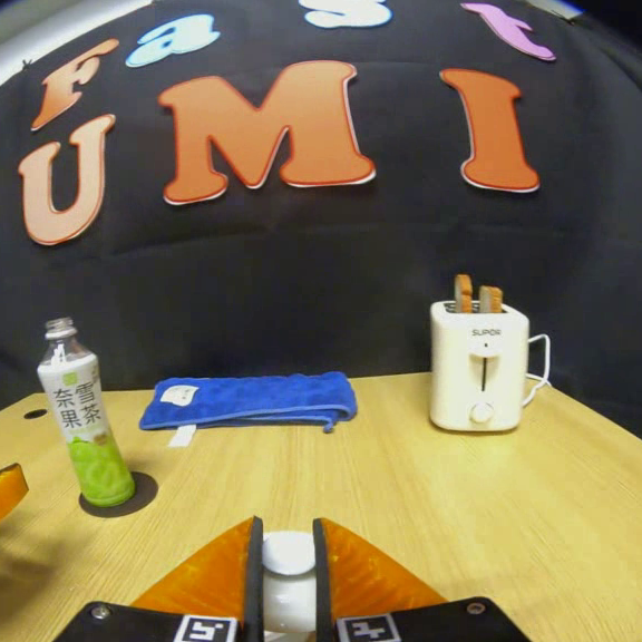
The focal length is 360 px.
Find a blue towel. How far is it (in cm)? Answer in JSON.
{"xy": [252, 399], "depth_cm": 55.2}
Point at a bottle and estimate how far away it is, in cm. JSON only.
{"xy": [69, 371], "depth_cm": 26.8}
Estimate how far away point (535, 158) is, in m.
0.45
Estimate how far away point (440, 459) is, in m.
0.36
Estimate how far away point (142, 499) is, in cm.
33.3
